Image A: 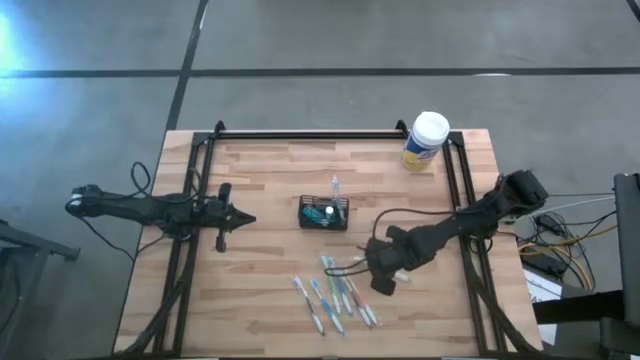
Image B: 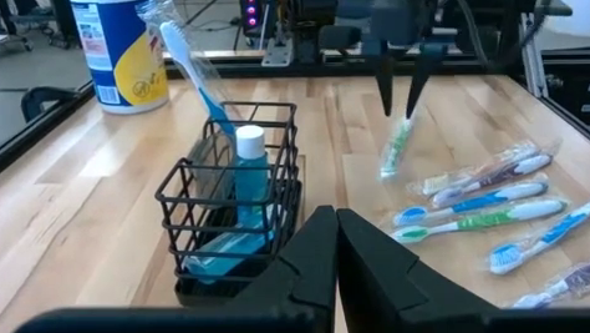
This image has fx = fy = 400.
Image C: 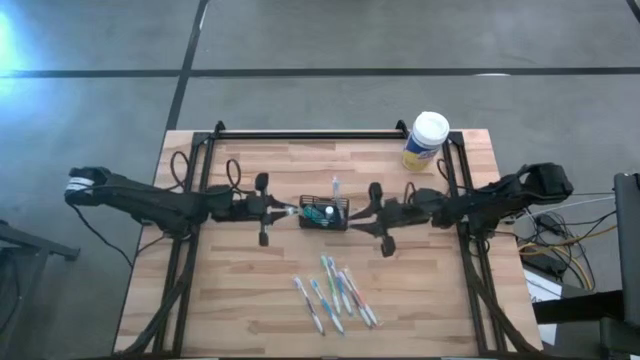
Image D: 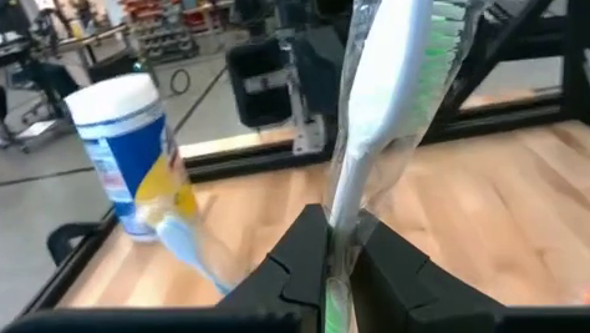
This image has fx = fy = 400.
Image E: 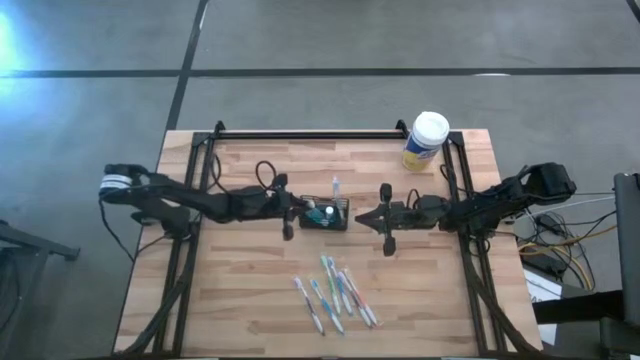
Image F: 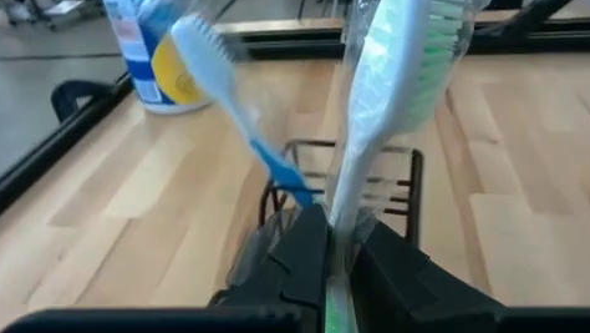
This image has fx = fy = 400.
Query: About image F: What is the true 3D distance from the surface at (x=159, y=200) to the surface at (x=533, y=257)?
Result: approx 11.9in
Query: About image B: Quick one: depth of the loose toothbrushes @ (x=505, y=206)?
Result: Depth: 16.1in.
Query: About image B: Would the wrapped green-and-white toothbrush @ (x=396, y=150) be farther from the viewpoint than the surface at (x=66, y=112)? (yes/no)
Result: No
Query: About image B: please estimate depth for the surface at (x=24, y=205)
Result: I'd say 16.8in.
